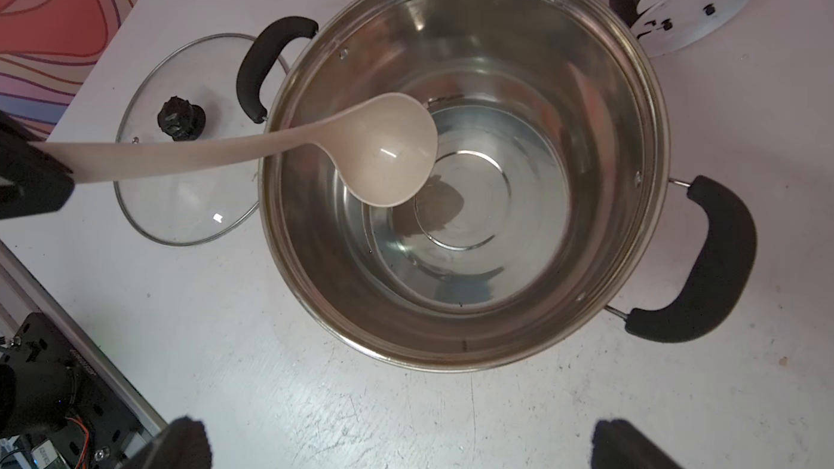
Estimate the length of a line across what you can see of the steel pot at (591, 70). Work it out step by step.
True size ~ 27.0 cm
Edge pixels: (322, 31), (607, 301)
Size in pixels = sqrt((607 - 322)**2 + (301 - 31)**2) = 393 px
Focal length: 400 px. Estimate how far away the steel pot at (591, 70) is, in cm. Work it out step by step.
Depth = focal length * true size / size in pixels = 400 * 27.0 / 393 = 27.5 cm
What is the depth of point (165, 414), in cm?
40.1
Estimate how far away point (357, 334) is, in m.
0.25
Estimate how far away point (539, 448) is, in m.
0.31
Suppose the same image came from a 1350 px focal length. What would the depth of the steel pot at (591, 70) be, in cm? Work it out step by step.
Depth = focal length * true size / size in pixels = 1350 * 27.0 / 393 = 92.7 cm
